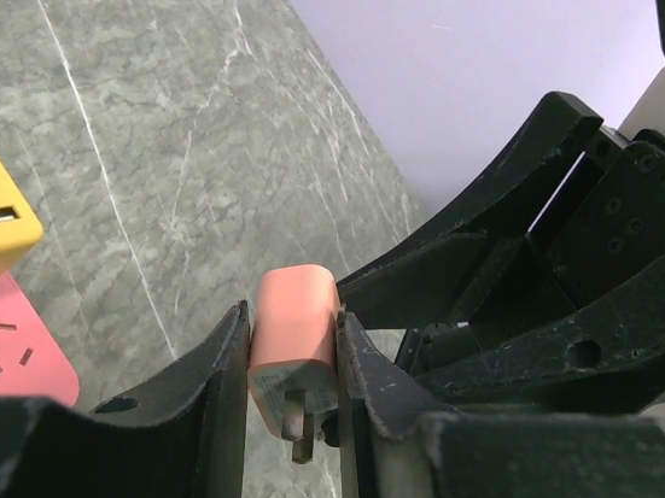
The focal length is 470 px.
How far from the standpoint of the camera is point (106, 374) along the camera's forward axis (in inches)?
8.90

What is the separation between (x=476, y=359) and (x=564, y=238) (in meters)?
0.060

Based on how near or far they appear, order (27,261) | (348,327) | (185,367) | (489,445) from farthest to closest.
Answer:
(27,261)
(348,327)
(185,367)
(489,445)

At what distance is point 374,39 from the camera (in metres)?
0.627

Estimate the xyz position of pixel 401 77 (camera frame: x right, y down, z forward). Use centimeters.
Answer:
(9.1, -22.7, 63.6)

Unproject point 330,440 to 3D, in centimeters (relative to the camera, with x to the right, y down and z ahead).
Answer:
(-0.1, 6.2, 15.0)

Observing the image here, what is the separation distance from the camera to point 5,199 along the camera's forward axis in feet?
0.482

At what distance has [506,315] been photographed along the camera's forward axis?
18.8 cm

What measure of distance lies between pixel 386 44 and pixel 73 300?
1.743 ft

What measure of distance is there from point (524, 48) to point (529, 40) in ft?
0.033

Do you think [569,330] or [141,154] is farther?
[141,154]

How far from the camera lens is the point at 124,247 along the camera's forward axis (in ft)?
0.871

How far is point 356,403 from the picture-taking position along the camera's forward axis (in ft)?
0.261

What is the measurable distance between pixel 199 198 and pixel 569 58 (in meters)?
0.476

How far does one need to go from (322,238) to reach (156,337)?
20.8cm

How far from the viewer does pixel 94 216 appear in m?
0.259

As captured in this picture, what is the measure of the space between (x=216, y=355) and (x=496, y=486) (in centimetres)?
7.9

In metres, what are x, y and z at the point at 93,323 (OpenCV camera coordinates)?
(-0.120, 0.038, 0.232)

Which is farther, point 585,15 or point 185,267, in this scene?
point 585,15

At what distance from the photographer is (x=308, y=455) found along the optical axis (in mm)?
137

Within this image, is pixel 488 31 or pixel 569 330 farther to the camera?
pixel 488 31

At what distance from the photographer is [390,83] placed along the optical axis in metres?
0.644

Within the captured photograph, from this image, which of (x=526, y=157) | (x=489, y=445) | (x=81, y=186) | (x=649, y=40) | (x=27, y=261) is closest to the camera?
(x=489, y=445)
